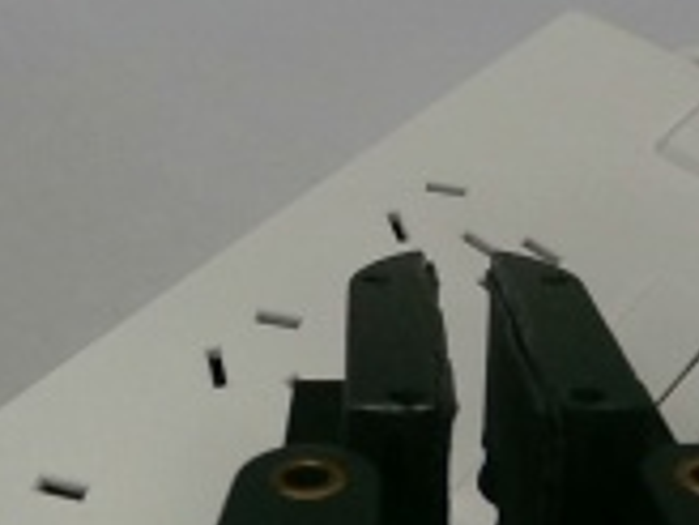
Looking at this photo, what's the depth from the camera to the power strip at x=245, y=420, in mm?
144 millimeters
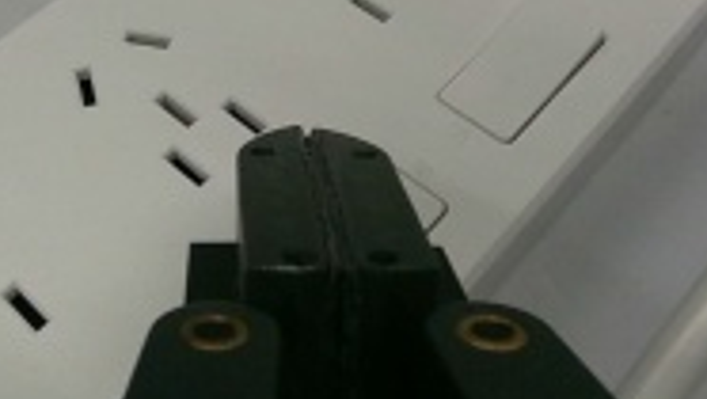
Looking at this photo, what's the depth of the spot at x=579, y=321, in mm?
143 millimeters
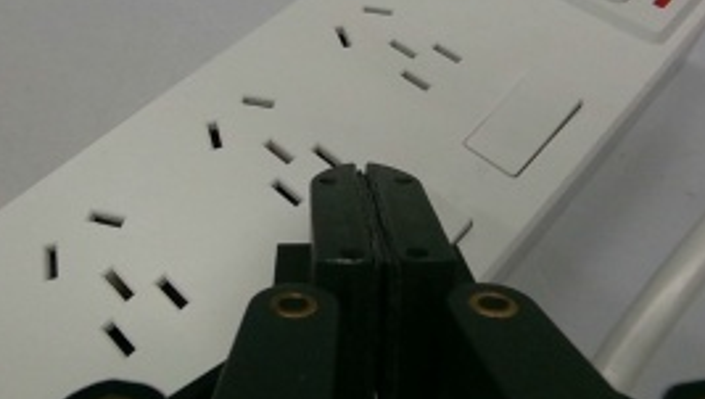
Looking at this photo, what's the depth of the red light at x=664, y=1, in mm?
153 millimeters
